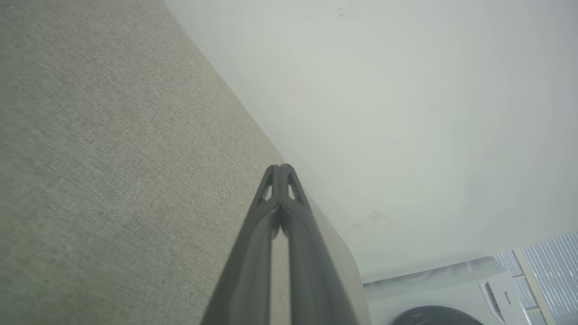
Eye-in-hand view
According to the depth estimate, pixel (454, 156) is 69 centimetres from the camera.
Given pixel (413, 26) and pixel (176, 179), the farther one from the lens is pixel (413, 26).
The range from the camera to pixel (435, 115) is 62 centimetres.
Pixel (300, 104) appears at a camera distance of 62 centimetres.
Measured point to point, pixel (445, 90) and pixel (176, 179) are 67 centimetres apart.
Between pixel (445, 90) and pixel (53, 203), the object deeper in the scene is pixel (445, 90).
